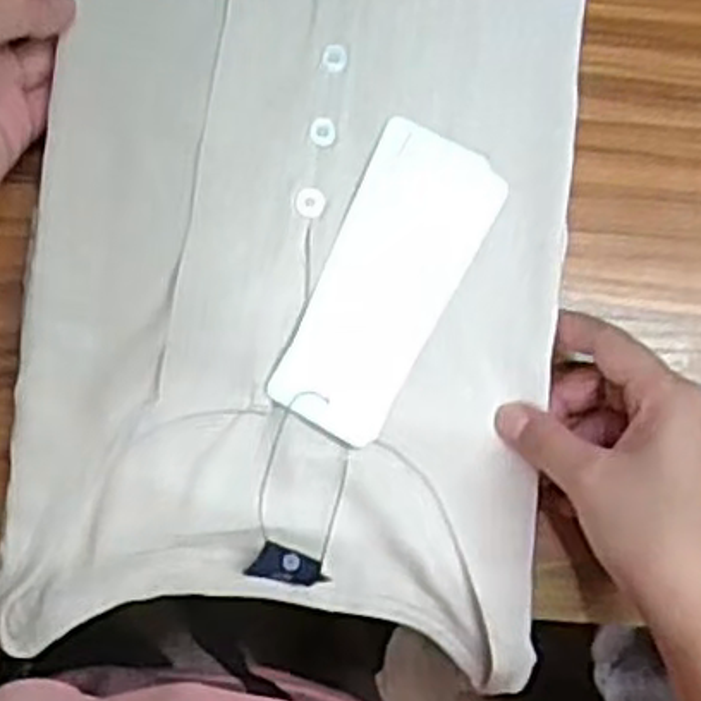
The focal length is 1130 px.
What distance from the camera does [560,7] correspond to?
1.513 feet

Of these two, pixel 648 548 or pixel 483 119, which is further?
pixel 483 119

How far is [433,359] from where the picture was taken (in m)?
0.45

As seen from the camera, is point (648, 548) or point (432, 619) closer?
point (648, 548)

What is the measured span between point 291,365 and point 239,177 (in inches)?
2.91

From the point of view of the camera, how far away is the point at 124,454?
0.42 metres

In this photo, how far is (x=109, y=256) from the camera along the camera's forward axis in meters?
0.42

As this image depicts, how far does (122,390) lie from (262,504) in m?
0.07

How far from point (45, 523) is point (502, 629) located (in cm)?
18.5

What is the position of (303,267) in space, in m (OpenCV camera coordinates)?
(-0.018, -0.032, 0.435)

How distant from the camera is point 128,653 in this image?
1.09 meters

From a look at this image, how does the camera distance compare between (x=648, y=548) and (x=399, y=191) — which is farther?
(x=399, y=191)

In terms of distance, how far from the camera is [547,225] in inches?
17.93

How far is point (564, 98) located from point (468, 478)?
15.5 centimetres

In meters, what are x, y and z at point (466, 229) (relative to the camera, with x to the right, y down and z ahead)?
(0.045, -0.047, 0.448)

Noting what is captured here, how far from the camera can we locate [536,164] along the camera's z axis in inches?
17.89

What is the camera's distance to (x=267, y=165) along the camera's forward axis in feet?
1.42

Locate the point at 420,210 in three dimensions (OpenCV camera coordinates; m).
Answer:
(0.027, -0.054, 0.445)

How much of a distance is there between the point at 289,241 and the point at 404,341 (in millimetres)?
59

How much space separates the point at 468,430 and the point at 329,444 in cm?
6.1

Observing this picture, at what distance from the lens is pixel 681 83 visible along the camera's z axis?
0.50 metres
